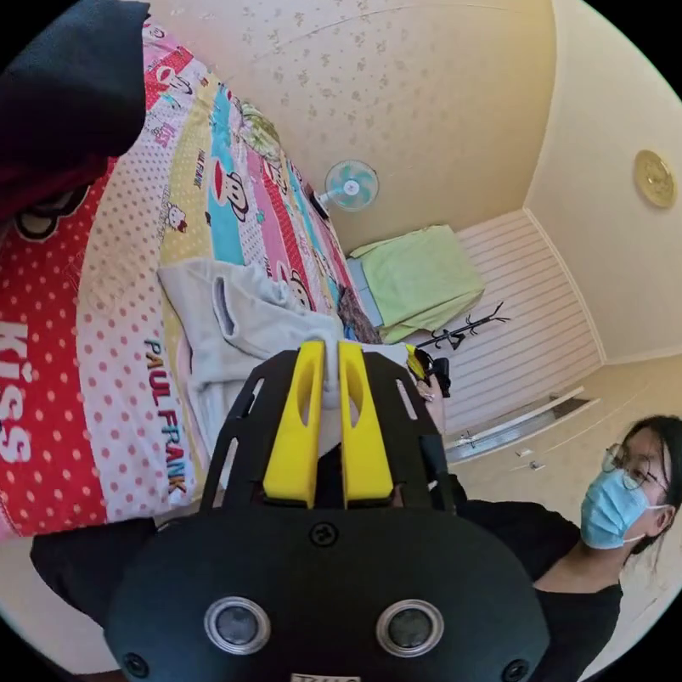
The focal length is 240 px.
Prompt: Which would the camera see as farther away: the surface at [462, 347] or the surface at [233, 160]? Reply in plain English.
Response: The surface at [462, 347] sits farther back.

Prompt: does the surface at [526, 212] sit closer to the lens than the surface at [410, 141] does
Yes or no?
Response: No

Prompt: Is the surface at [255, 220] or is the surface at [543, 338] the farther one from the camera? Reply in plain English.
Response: Probably the surface at [543, 338].

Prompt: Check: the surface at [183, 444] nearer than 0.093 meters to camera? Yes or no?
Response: No

